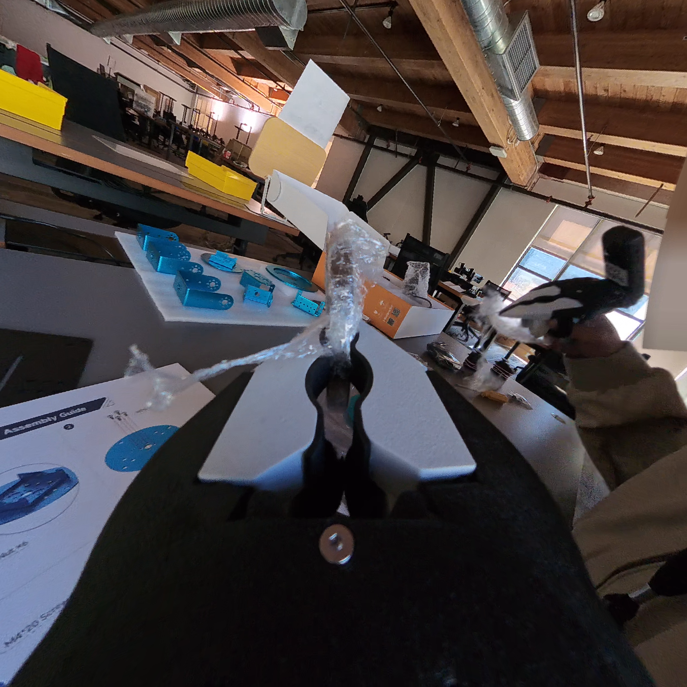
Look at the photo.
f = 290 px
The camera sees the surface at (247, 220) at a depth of 130.6 cm.
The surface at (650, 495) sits 28.6 cm from the camera.
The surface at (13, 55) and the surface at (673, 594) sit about 524.4 cm from each other.
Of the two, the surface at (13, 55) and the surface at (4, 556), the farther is the surface at (13, 55).
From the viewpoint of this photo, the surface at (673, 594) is 20.6 cm away.
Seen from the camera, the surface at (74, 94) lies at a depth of 146.5 cm.
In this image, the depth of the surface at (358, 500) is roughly 23.7 cm.
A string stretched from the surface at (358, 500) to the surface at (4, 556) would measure 20.0 cm.
